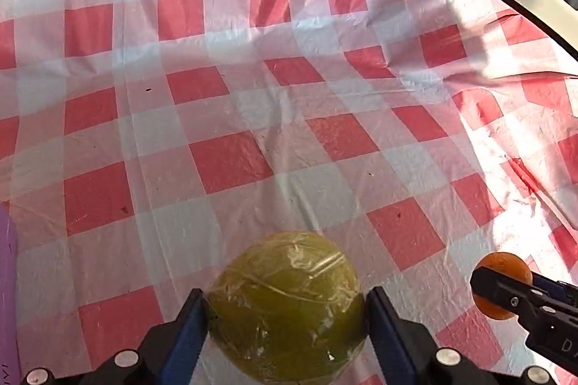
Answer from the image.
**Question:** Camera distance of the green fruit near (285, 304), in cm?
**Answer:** The depth is 9.6 cm.

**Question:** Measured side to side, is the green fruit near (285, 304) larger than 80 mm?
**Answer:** No.

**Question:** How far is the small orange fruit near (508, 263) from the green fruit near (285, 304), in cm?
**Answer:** Straight line: 15.4 cm.

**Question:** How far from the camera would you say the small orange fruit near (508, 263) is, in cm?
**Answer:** That's 16.7 cm.

